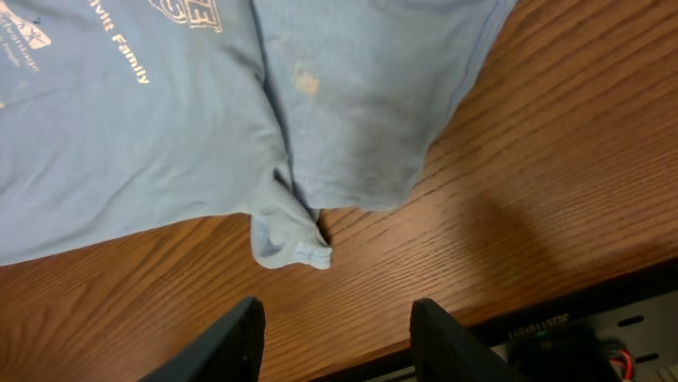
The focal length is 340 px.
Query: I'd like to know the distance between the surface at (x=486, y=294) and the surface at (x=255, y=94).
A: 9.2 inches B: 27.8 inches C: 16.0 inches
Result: A
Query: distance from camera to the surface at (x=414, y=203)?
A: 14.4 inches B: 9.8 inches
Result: B
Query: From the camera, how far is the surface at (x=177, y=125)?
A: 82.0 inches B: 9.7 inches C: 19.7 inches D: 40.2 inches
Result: B
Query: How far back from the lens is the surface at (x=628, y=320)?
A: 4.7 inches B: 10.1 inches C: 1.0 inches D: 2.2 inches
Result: B
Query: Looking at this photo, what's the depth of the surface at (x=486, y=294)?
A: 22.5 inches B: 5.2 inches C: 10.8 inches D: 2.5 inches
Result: C
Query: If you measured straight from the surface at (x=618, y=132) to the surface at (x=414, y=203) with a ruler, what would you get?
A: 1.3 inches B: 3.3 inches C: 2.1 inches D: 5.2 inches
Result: D
